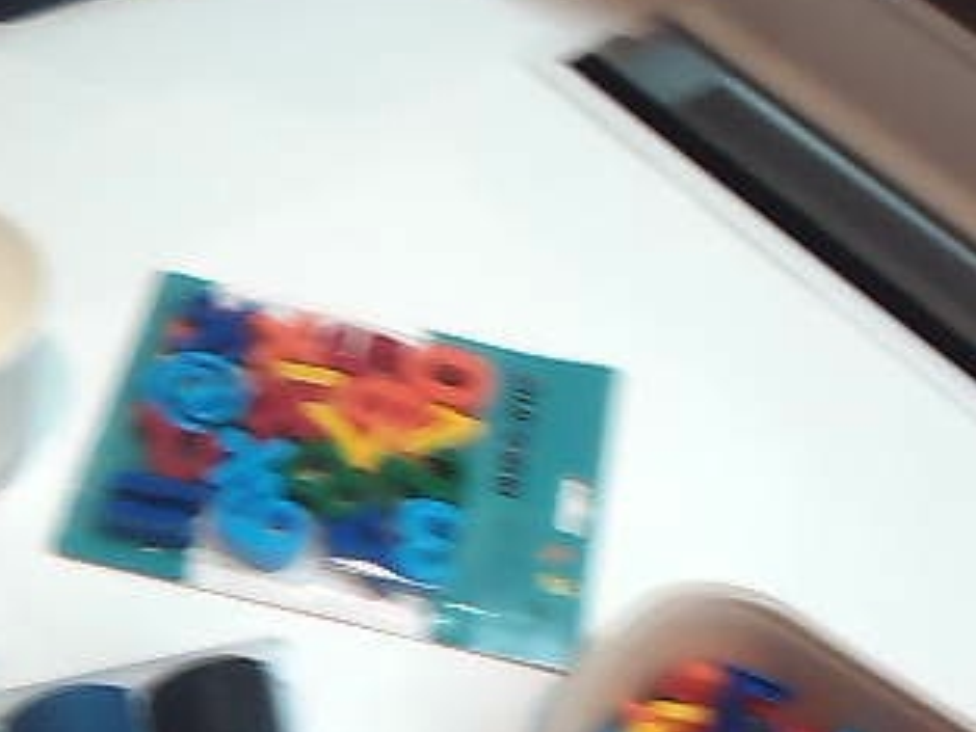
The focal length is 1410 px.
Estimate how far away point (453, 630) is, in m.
0.46
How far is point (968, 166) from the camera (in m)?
0.61
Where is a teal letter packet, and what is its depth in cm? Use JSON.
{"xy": [332, 456], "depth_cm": 48.4}
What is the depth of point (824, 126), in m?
0.63
